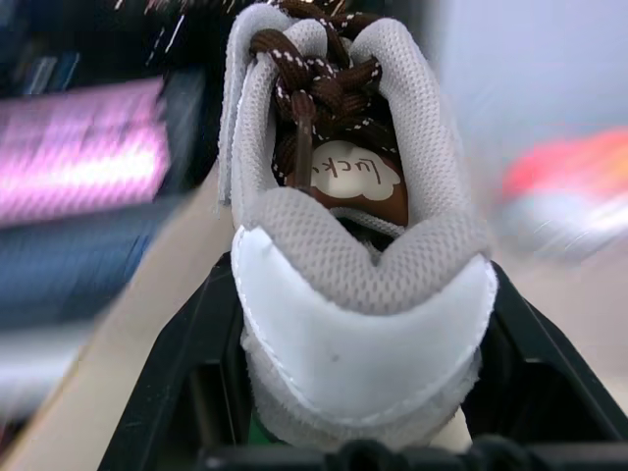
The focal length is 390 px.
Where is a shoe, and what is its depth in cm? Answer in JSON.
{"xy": [363, 334], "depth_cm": 5.5}
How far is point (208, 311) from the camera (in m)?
0.07
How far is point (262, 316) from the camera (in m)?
0.06
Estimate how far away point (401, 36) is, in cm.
9.0
